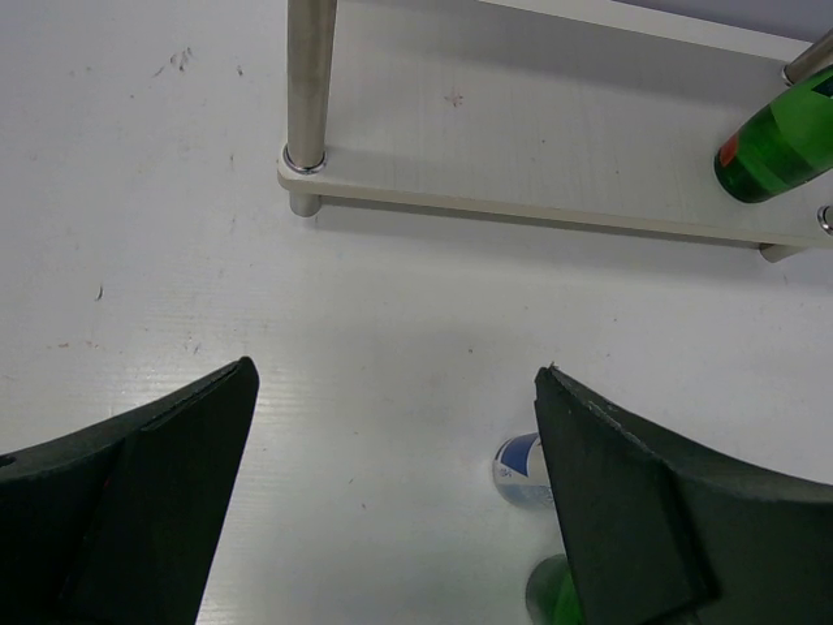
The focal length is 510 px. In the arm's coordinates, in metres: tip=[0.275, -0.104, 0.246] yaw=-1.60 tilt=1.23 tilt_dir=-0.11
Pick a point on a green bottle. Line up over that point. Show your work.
Green bottle: pixel (782, 149)
Going straight down, the gripper lands at: (329, 446)
Gap right in the image: about 0.310 m
Gap up in the image: about 0.216 m
Image right, in the arm's axes = (cos(yaw), sin(yaw)) = (cos(-1.60), sin(-1.60)) = (-0.029, -1.000)
Image up, in the arm's axes = (-sin(yaw), cos(yaw)) = (1.000, -0.029)
Move = gap right * image right + gap up * image up = 0.310 * (-0.029, -1.000) + 0.216 * (1.000, -0.029) = (0.207, -0.316) m
Goal = tip + move = (0.275, -0.104) + (0.207, -0.316) = (0.482, -0.420) m
Length of the move = sqrt(0.207^2 + (-0.316)^2) = 0.378 m
Lined up to begin with (within 0.02 m)? 0.378 >= 0.02, so no
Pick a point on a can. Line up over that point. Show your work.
Can: pixel (518, 468)
Going straight down, the gripper lands at: (329, 446)
Gap right in the image: about 0.119 m
Gap up in the image: about -0.014 m
Image right, in the arm's axes = (cos(yaw), sin(yaw)) = (cos(-1.60), sin(-1.60)) = (-0.029, -1.000)
Image up, in the arm's axes = (-sin(yaw), cos(yaw)) = (1.000, -0.029)
Move = gap right * image right + gap up * image up = 0.119 * (-0.029, -1.000) + (-0.014) * (1.000, -0.029) = (-0.017, -0.119) m
Goal = tip + move = (0.275, -0.104) + (-0.017, -0.119) = (0.258, -0.223) m
Length of the move = sqrt((-0.017)^2 + (-0.119)^2) = 0.120 m
Lined up to begin with (within 0.02 m)? 0.120 >= 0.02, so no
